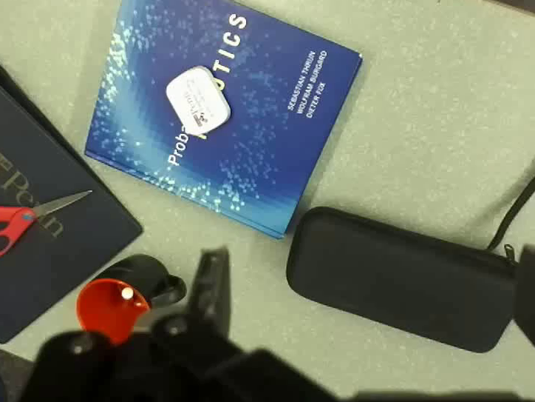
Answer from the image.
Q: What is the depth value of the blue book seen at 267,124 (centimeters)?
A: Estimated at 54.0 cm.
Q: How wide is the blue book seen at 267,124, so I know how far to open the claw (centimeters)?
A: I'd estimate 23.6 cm.
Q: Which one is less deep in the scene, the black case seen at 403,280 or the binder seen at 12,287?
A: the black case
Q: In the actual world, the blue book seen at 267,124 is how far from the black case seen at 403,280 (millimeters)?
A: My estimate is 209 mm.
